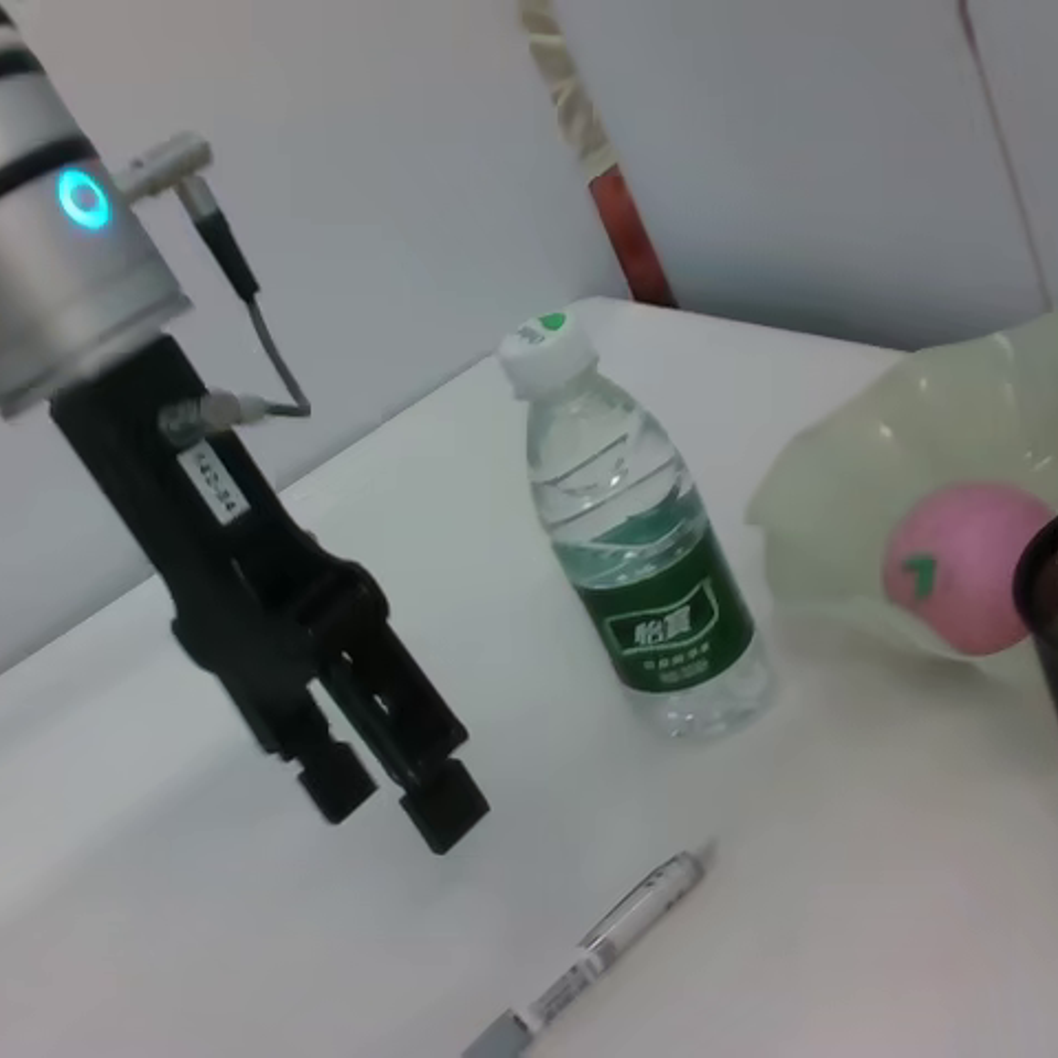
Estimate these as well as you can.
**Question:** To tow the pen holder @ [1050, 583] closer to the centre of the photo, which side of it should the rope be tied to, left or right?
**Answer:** left

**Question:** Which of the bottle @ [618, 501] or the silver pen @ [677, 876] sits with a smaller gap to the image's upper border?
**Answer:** the bottle

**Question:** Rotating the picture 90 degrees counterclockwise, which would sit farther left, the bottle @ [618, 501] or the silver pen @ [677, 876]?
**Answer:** the bottle

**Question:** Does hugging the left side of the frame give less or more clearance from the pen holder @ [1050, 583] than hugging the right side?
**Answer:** more

